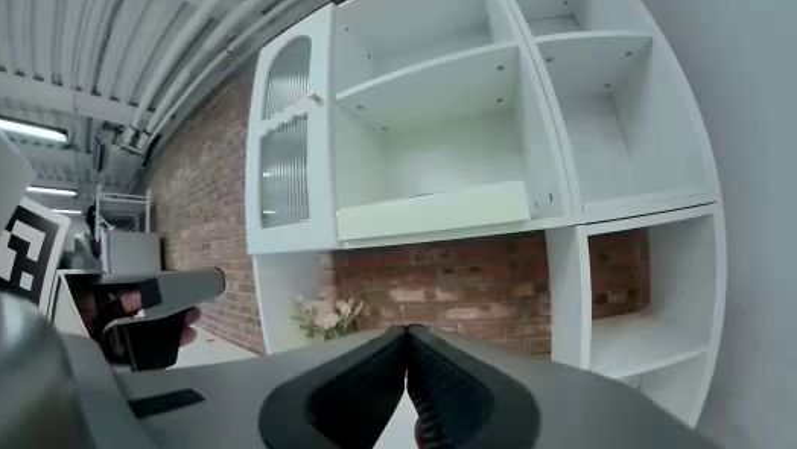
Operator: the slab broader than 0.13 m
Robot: No
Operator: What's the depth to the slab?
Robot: 0.345 m
